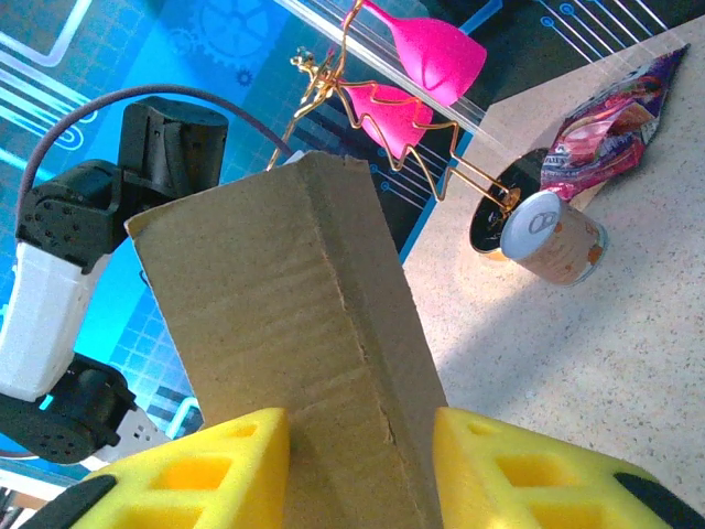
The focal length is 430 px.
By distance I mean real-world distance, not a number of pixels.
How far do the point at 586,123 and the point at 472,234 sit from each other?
202 mm

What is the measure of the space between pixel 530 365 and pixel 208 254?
1.289ft

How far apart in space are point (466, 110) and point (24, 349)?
0.808m

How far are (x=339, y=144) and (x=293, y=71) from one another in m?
0.160

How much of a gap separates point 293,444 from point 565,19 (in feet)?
2.063

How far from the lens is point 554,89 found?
0.633 metres

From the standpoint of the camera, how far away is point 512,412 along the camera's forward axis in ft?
1.331

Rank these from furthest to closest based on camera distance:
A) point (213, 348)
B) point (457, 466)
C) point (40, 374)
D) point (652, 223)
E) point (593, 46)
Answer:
point (593, 46), point (40, 374), point (652, 223), point (213, 348), point (457, 466)

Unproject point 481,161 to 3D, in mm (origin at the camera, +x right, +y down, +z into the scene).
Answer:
(221, -186, 743)

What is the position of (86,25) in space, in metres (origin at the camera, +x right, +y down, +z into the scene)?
(-0.456, -0.414, 0.727)

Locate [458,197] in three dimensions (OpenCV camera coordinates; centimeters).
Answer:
(18.4, -12.5, 75.7)

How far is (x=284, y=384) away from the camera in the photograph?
92 millimetres

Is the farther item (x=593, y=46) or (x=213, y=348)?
(x=593, y=46)

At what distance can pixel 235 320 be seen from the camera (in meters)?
0.092

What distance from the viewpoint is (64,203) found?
0.316m

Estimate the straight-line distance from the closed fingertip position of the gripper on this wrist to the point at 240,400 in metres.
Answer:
0.027

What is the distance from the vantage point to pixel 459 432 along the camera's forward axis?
76 mm

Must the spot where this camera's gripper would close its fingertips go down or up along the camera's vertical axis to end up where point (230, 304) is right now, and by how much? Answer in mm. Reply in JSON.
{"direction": "up", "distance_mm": 27}

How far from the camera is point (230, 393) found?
3.68 inches

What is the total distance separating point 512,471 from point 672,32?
57.9 centimetres

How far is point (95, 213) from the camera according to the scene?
32.0 cm

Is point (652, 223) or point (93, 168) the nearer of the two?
point (93, 168)

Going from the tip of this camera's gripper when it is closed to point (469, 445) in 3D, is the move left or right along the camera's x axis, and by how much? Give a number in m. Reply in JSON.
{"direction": "right", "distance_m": 0.018}

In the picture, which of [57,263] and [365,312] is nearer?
[365,312]

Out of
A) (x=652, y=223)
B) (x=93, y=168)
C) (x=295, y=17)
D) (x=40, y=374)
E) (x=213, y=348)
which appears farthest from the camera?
(x=295, y=17)

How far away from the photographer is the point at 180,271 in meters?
0.093

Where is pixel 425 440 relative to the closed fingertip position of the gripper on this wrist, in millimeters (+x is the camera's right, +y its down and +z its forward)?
(16, 7, 11)
